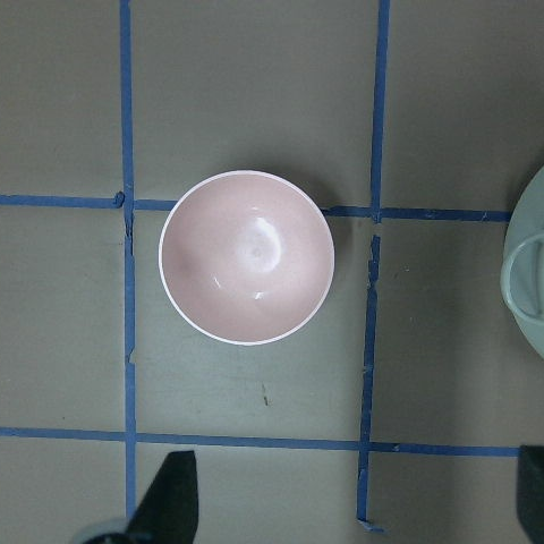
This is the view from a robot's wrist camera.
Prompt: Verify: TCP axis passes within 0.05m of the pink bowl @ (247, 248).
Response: No.

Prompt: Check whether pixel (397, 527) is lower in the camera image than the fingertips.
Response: Yes.

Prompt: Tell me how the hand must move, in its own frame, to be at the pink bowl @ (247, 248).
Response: Left 0.077m / up 0.042m / forward 0.351m.

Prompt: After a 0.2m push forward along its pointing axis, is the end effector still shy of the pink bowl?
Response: Yes.

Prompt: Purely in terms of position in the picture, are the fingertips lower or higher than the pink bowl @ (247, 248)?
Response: Lower.

